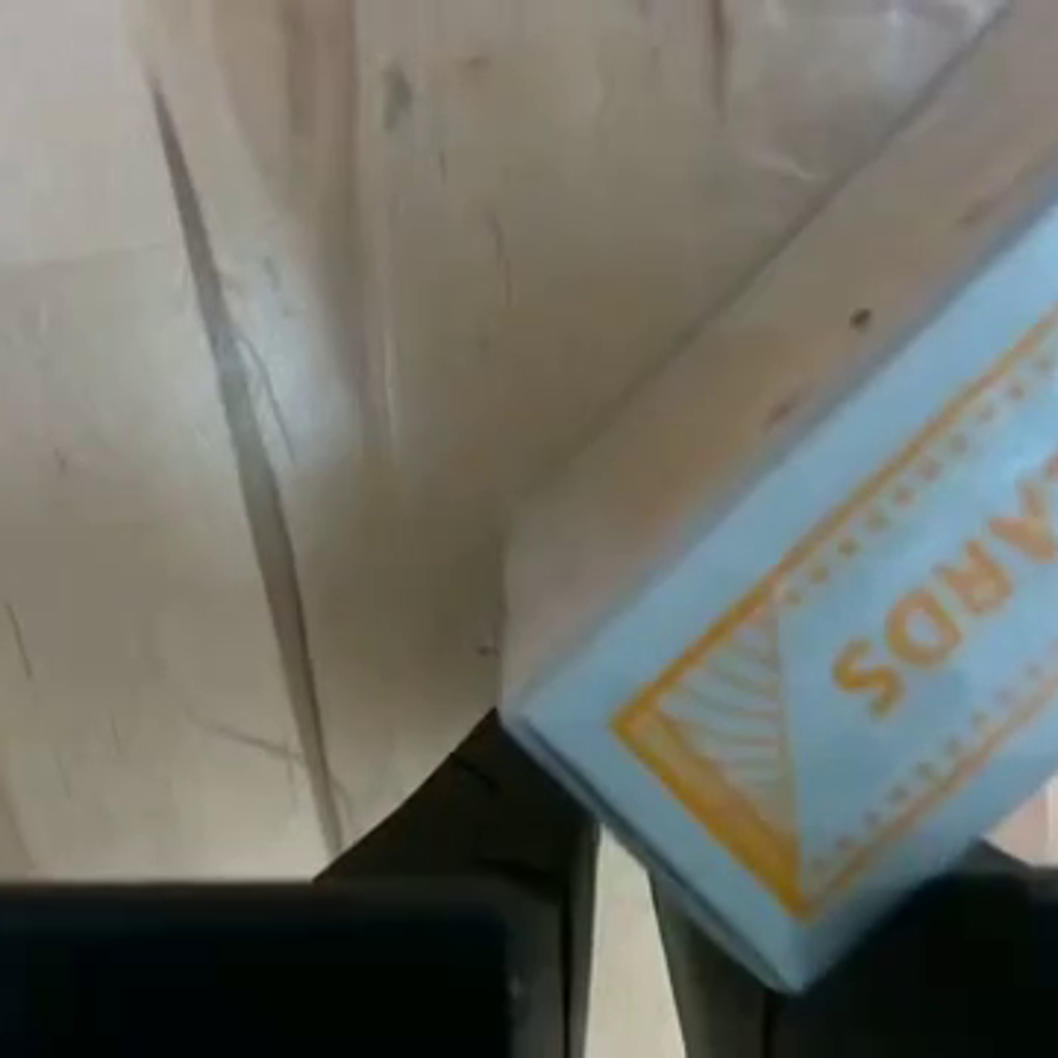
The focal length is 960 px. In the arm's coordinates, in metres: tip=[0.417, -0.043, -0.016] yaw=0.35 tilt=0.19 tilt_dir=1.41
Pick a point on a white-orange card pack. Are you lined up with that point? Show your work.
White-orange card pack: at (815, 692)
Where the gripper would land: (631, 683)
Error right in the picture: about 0.001 m
Error up in the picture: about 0.019 m
Picture right, in the arm's axes = (cos(yaw), sin(yaw)) = (cos(0.35), sin(0.35)) = (0.939, 0.343)
Picture up, in the arm's axes = (-sin(yaw), cos(yaw)) = (-0.343, 0.939)
Move = error right * picture right + error up * picture up = 0.001 * (0.939, 0.343) + 0.019 * (-0.343, 0.939) = (-0.006, 0.018) m
New position = tip + move = (0.417, -0.043) + (-0.006, 0.018) = (0.411, -0.025) m
Distance to move = sqrt((-0.006)^2 + 0.018^2) = 0.019 m
Lined up (within 0.02 m)? 0.019 < 0.02, so yes
